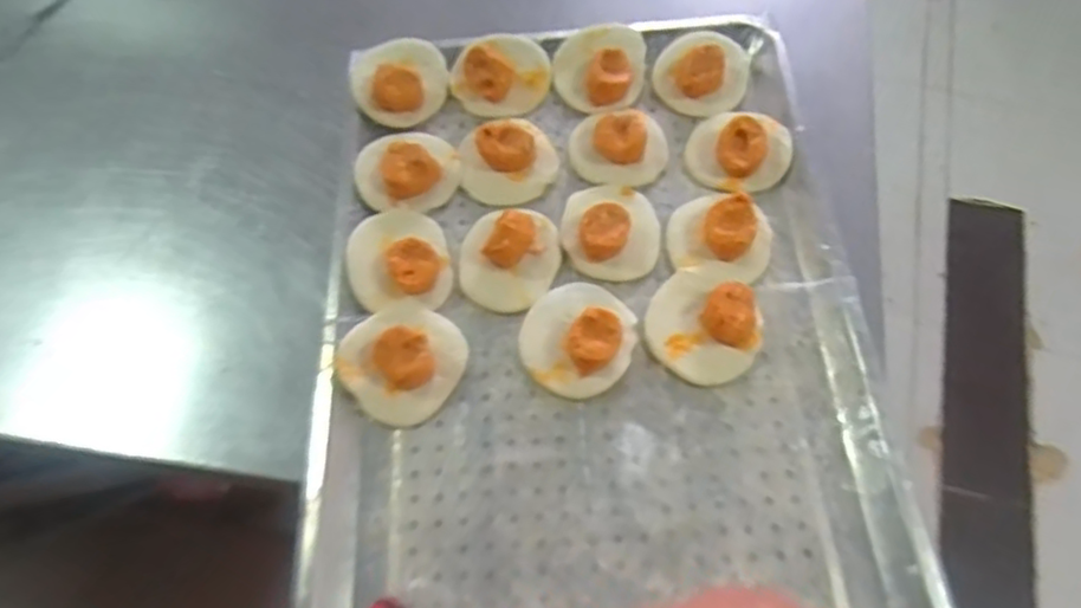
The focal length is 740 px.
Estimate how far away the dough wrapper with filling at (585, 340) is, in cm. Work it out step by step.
Endpoints: (518, 340), (638, 340)
True size: about 8.5 cm
Size in the image = 638 - 518 = 120 px
Distance = focal length * true size / size in the image = 740 * 8.5 / 120 = 52.4 cm
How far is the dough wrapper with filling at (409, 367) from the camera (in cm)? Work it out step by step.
Endpoints: (333, 367), (466, 367)
True size: about 9.3 cm
Size in the image = 466 - 333 = 133 px
Distance = focal length * true size / size in the image = 740 * 9.3 / 133 = 51.7 cm
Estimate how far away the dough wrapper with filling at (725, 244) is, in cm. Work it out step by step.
Endpoints: (665, 236), (772, 236)
True size: about 8.1 cm
Size in the image = 772 - 665 = 107 px
Distance = focal length * true size / size in the image = 740 * 8.1 / 107 = 56.0 cm
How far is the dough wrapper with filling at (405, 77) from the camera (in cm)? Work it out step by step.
Endpoints: (349, 83), (448, 83)
True size: about 8.7 cm
Size in the image = 448 - 349 = 99 px
Distance = focal length * true size / size in the image = 740 * 8.7 / 99 = 65.0 cm
